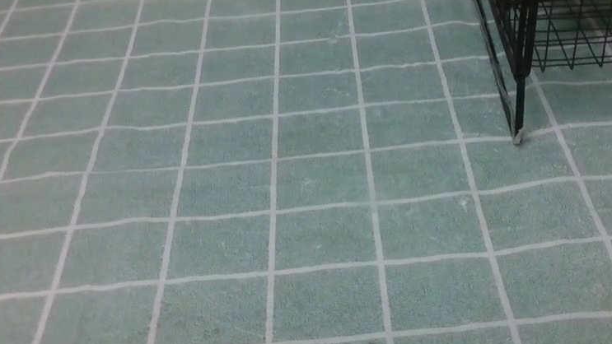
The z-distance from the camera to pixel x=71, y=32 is 512 millimetres.
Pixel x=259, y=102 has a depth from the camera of 424 millimetres.
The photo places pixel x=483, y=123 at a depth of 388 millimetres.
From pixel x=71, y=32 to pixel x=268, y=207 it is 238 millimetres.
